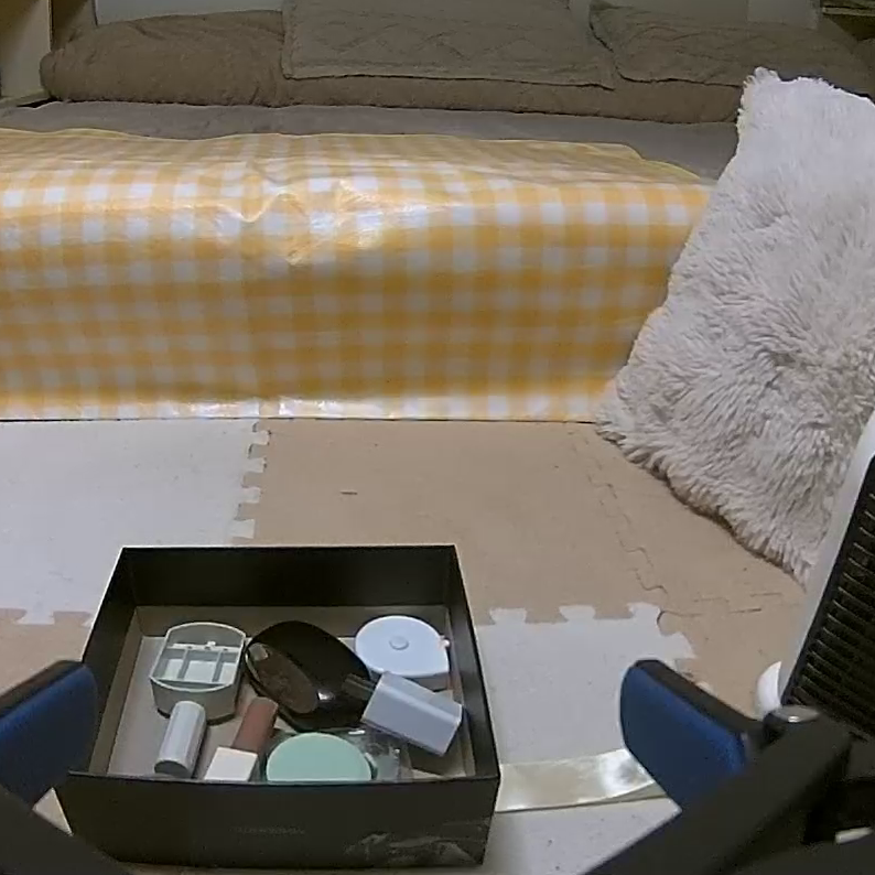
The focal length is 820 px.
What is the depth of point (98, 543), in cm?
59.5
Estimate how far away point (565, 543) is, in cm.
60.3
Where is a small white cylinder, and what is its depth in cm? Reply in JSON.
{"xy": [183, 738], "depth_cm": 40.5}
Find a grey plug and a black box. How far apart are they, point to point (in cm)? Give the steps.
Grey plug: pixel (417, 714), depth ≈ 40.2 cm
Black box: pixel (288, 819), depth ≈ 33.5 cm
Difference in the image plane ≈ 6.7 cm
Depth difference = 40.2 - 33.5 = 6.7 cm
Straight-line distance = sqrt(difference in the image plane^2 + depth difference^2) = sqrt(6.7^2 + 6.7^2) = 9.5 cm
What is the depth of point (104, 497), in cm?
65.3
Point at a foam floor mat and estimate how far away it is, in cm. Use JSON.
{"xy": [84, 494], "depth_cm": 65.7}
